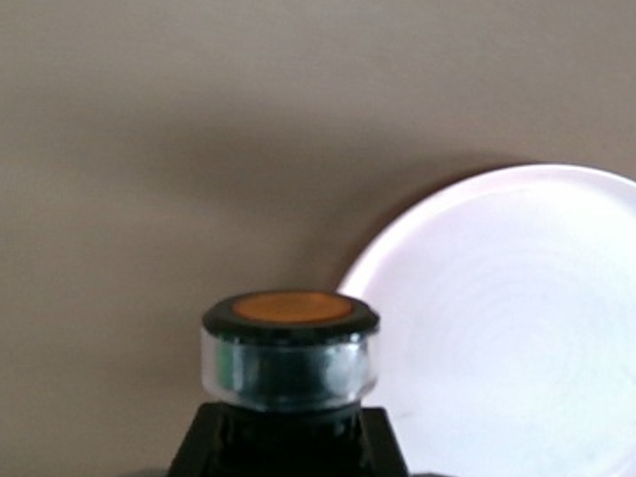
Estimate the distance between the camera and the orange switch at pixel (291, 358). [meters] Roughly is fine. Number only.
0.13
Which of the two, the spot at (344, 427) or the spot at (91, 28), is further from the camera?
spot at (91, 28)
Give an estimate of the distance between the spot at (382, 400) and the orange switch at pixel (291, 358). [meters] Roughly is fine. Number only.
0.19
